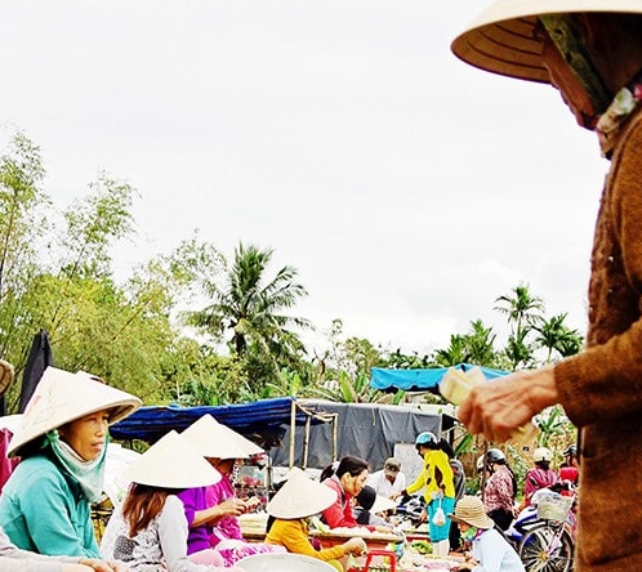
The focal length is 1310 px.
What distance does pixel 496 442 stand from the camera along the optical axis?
92.2 inches

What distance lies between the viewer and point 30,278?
31.1m

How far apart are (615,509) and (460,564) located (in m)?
9.68

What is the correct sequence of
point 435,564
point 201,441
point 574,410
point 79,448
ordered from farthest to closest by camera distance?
point 435,564, point 201,441, point 79,448, point 574,410

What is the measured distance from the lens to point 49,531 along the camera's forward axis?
5.17 meters

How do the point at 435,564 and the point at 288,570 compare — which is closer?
the point at 288,570

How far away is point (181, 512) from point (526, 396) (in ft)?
16.8

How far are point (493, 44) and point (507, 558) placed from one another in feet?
28.5

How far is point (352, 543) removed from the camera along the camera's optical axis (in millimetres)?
10057

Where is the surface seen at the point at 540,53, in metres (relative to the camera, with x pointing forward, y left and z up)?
(2.76, -0.46, 0.48)

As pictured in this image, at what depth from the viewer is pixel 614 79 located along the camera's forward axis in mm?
2385

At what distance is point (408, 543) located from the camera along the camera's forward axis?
48.3ft

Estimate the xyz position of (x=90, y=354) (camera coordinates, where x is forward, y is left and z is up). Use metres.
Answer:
(31.32, 5.53, -1.66)

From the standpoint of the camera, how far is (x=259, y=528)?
13.4 metres

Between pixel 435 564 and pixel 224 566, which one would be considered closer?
pixel 224 566

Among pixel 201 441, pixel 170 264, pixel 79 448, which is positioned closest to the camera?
pixel 79 448

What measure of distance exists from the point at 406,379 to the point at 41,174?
394 inches

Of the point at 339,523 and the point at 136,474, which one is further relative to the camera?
the point at 339,523

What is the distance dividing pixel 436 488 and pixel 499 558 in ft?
15.6

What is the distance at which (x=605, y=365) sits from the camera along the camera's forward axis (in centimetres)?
218

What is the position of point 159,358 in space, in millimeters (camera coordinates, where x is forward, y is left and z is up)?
(32791, 4068, -1831)

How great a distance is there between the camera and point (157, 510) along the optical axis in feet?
23.6

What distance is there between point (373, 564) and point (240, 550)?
2912 mm
